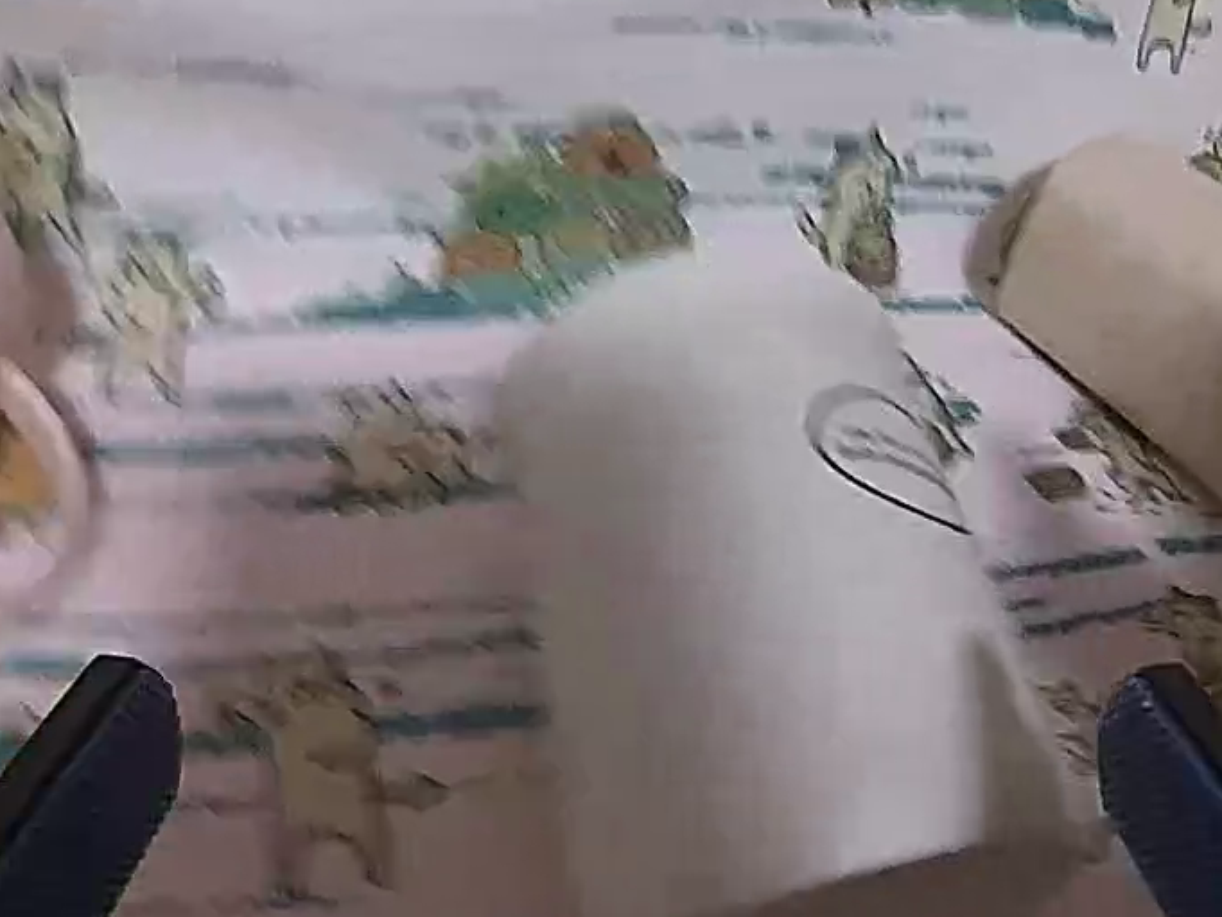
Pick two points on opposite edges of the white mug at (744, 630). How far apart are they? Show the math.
True size ≈ 6.8 cm
Opposite edges: (546, 674), (986, 577)
Size in the image = √((986 − 546)² + (674 − 577)²) = 451 px
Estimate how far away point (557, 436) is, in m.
0.19
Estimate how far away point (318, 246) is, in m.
0.29
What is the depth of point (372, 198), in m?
0.29
